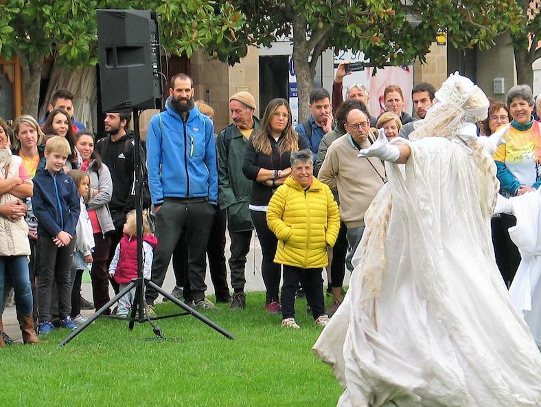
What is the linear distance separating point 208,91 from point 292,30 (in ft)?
16.1

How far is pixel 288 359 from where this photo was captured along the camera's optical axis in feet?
35.1

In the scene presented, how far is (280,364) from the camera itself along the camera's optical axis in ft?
34.4

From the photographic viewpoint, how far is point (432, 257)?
724 cm

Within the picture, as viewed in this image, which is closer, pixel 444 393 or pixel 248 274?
pixel 444 393

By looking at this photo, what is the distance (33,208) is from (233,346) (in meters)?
2.20

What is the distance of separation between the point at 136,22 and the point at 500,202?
4.29 meters

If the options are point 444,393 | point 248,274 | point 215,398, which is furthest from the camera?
point 248,274

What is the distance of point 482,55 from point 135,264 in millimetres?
24070

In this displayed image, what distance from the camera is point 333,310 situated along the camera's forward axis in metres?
13.1

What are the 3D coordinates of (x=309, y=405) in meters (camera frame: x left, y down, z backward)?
(-0.25, 1.29, -9.10)

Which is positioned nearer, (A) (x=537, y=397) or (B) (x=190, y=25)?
(A) (x=537, y=397)

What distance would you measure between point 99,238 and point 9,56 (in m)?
4.91

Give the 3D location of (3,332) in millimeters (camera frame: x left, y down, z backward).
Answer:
(2219, 1069, -11928)

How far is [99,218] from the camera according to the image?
1325cm

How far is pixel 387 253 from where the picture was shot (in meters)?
7.37

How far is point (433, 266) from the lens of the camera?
722cm

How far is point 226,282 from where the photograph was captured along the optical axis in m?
14.0

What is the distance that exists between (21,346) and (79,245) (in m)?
1.40

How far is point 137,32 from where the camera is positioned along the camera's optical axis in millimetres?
11595

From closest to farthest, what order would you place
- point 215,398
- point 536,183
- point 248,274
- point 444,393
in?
point 444,393
point 215,398
point 536,183
point 248,274

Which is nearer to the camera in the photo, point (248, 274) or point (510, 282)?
point (510, 282)

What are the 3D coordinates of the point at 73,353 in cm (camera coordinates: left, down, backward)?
(153, 116, -1116)
